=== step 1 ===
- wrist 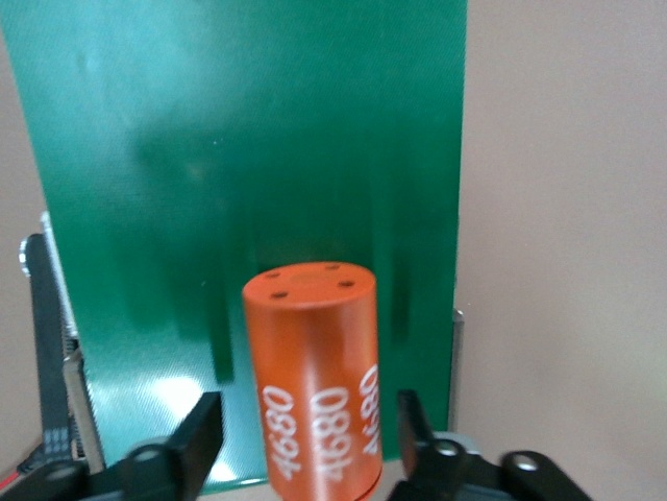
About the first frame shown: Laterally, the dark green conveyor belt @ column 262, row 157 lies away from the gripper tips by 16 mm left.
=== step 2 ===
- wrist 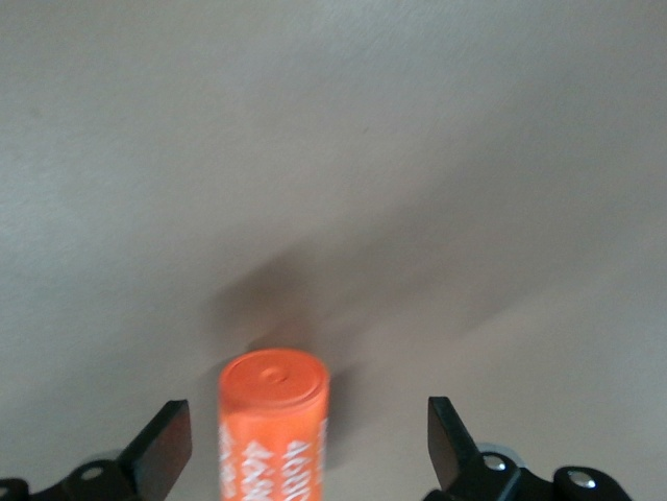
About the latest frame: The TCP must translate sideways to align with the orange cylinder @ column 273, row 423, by 14 mm left.
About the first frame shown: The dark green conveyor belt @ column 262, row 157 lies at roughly 142 mm from the camera.
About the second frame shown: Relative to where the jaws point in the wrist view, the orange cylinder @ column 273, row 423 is 3 mm down.
